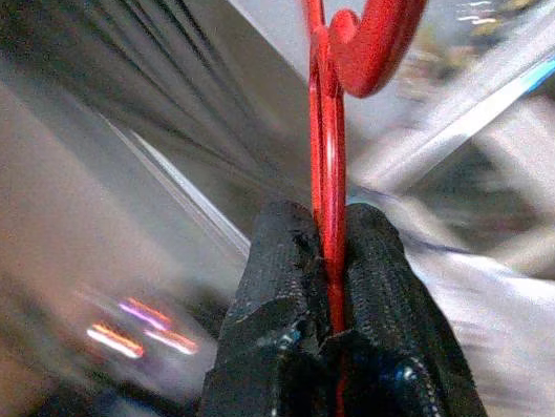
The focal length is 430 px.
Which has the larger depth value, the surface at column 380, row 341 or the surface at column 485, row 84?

surface at column 485, row 84

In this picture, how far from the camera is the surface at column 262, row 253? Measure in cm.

7.3

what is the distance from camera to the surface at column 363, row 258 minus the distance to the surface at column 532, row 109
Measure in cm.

-75.3

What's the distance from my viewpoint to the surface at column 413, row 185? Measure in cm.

97.9

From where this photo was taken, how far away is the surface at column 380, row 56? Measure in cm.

5.5

